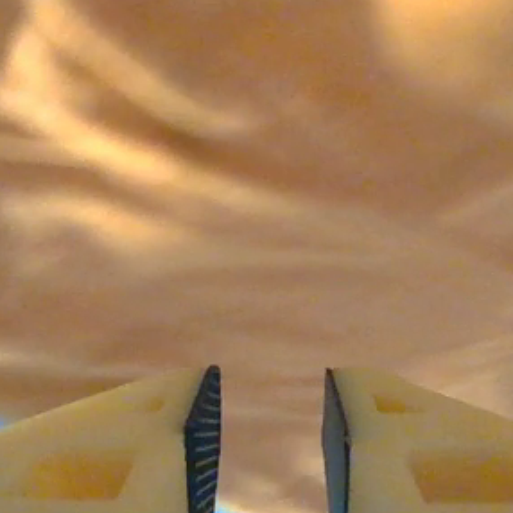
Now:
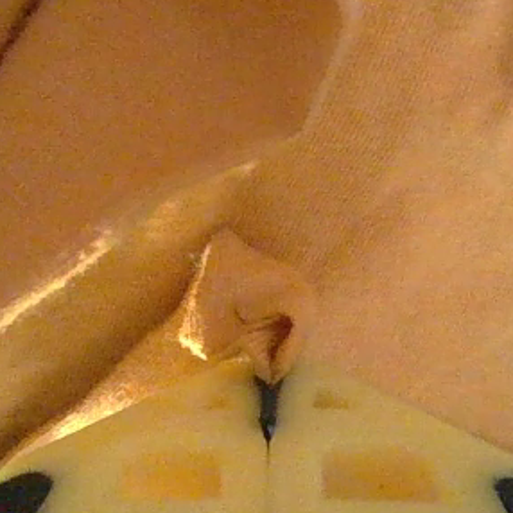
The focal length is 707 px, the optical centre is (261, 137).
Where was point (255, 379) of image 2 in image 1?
on the gripper
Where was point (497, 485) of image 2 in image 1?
on the gripper
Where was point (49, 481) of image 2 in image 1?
on the gripper
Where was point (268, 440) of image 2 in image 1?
on the gripper
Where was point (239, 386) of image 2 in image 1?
on the gripper
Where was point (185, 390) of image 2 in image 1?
on the gripper
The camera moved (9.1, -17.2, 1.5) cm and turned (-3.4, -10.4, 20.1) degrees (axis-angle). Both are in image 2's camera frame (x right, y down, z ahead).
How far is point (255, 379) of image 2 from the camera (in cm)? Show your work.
Same point in image 1: it moves with the camera, so can't triangulate
Estimated depth ≈ 8.3 cm
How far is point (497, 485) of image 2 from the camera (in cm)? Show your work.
Same point in image 1: it moves with the camera, so can't triangulate
Estimated depth ≈ 6.2 cm
